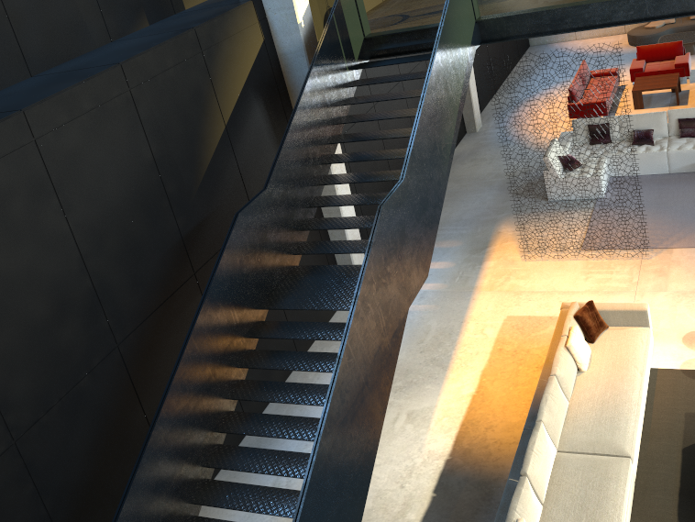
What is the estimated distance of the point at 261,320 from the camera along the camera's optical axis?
922 centimetres

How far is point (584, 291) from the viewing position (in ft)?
37.1

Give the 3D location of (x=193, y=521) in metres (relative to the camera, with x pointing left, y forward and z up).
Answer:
(1.46, 8.19, -2.46)

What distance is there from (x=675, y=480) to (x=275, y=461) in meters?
3.87

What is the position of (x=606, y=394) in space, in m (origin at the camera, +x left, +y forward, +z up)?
(-2.77, 8.79, -1.41)

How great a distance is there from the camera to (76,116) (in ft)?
26.0

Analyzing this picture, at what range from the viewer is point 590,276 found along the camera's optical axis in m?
11.6

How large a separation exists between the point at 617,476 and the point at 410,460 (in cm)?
238

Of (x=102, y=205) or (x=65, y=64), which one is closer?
(x=102, y=205)

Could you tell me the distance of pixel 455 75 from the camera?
9974 millimetres

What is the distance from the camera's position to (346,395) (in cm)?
729

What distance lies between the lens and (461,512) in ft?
27.8

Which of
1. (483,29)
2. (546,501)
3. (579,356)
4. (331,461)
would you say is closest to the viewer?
(331,461)

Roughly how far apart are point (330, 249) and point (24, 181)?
360 centimetres

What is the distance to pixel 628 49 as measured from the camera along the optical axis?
818 inches

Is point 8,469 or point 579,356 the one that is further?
point 579,356

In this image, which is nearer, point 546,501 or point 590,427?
point 546,501

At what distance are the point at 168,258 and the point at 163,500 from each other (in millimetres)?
2591

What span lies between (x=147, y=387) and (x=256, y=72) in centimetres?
431

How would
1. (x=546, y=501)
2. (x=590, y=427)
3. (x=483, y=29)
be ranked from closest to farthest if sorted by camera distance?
(x=546, y=501) → (x=590, y=427) → (x=483, y=29)

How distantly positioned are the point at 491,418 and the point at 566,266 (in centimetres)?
339

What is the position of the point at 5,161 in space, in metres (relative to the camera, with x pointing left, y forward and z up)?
(3.03, 7.21, 0.89)

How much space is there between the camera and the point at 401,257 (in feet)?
27.5
